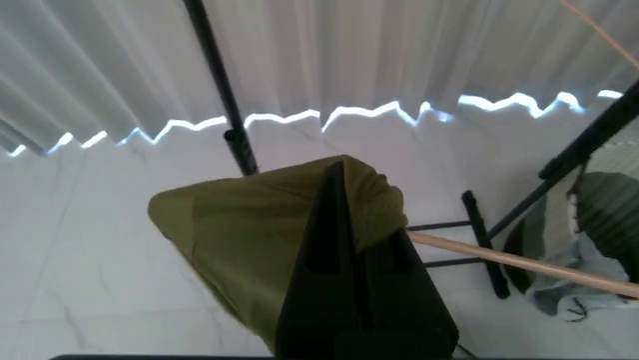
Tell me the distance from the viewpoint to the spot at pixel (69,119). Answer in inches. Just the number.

54.2

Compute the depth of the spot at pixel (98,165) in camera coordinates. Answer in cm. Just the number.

142.6

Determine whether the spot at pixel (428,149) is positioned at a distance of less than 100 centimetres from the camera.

no

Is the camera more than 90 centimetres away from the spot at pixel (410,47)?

yes

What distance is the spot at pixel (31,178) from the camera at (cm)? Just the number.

140.8

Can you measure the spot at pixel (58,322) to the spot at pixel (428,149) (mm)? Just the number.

1553

